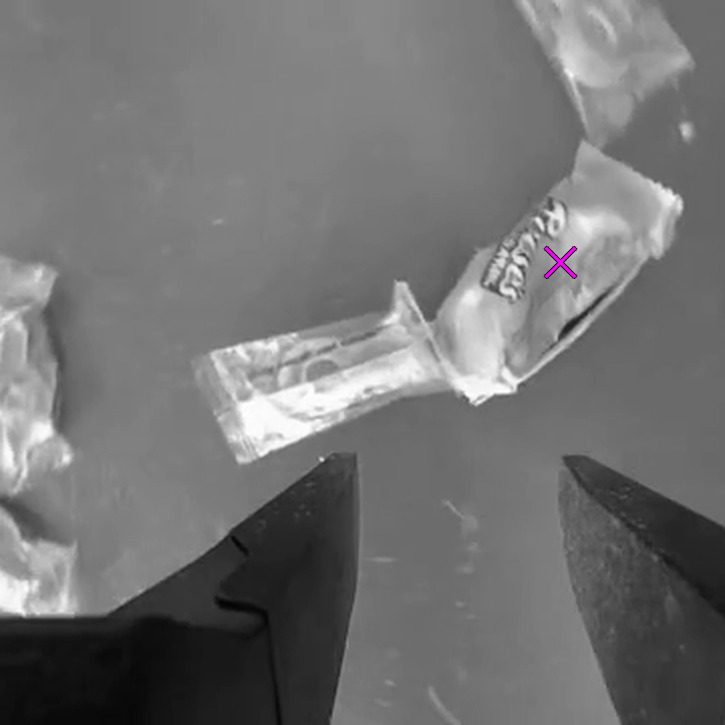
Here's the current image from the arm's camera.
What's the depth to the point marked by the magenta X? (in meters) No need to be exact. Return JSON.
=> {"result_m": 0.19}
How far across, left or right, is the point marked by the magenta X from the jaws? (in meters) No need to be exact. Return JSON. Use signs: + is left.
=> {"left_m": -0.03}
